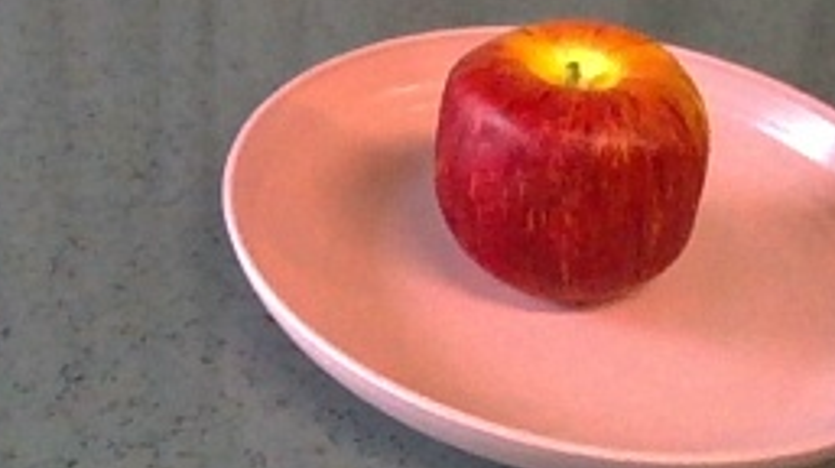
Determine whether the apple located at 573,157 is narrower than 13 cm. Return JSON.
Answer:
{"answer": true}
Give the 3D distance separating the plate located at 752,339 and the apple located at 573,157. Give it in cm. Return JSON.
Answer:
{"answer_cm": 7.5}
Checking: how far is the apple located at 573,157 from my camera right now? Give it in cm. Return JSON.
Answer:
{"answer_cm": 30.3}
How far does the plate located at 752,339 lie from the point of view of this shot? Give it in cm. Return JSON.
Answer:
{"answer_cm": 32.9}
